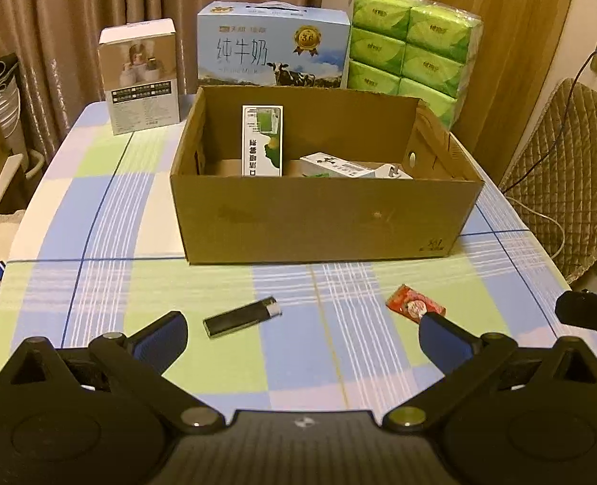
white product box (x, y) = 140,76
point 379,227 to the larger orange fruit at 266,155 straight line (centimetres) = Not in the image
open cardboard box (x, y) = 323,220
nearest pick (point 86,130, point 25,118) = point 86,130
camera-to-upright milk carton at 270,45 distance (centimetres) = 55
camera-to-point 244,396 distance (centimetres) = 30
white long box pixel = 337,166
